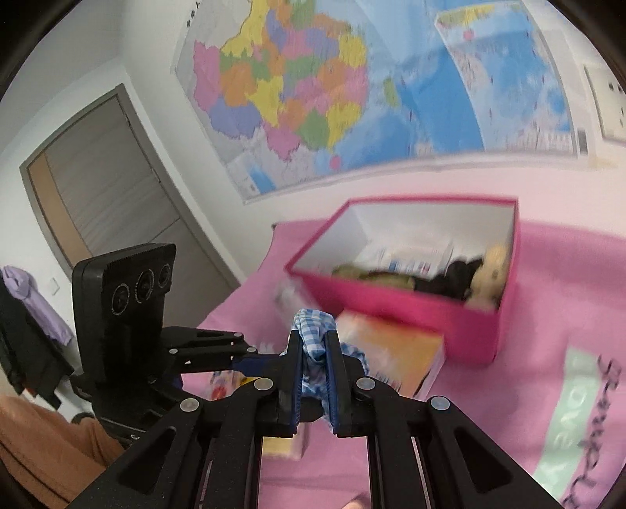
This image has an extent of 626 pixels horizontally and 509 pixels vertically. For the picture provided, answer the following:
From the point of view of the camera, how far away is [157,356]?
0.128 m

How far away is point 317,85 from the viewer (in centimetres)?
30.7

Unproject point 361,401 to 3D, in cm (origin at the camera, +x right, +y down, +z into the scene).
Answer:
(1.6, 4.3, 7.3)

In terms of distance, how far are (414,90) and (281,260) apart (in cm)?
48.7

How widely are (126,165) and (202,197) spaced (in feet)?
1.911

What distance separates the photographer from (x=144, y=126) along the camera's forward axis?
993 millimetres

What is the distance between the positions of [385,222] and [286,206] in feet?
1.118

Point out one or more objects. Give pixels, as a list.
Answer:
- blue-and-white checked scrunchie (313, 332)

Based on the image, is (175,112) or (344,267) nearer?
(344,267)

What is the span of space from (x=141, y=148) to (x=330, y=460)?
5.458 ft

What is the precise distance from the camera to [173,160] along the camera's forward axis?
3.681ft

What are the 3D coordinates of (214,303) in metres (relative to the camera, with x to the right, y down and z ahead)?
(-0.662, 0.186, 1.493)

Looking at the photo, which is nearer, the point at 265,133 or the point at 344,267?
the point at 344,267

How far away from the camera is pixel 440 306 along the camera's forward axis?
17.2 cm

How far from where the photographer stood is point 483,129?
7.77 inches

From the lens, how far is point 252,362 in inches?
6.35

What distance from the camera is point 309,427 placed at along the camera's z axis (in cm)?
22.7

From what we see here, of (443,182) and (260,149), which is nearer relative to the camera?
(443,182)
